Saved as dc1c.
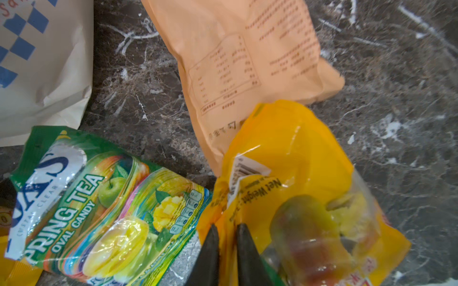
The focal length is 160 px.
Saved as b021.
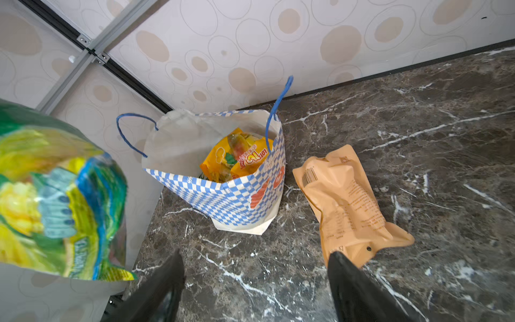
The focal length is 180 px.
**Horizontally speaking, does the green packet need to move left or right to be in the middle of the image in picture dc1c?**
Right

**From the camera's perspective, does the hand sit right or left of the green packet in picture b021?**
Right

